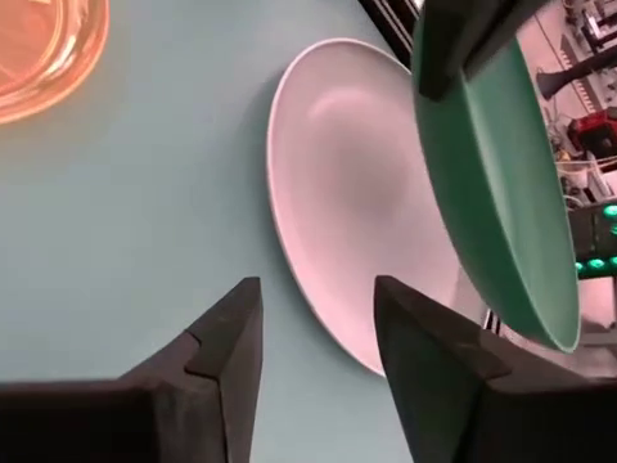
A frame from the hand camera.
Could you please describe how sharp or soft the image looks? The image looks somewhat soft and slightly blurry, though the main shapes are still clear.
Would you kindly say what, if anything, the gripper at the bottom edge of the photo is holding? Its two dark fingers are open and don't appear to be holding anything.
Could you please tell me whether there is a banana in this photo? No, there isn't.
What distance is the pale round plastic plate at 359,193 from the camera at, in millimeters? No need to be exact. 311 millimeters.
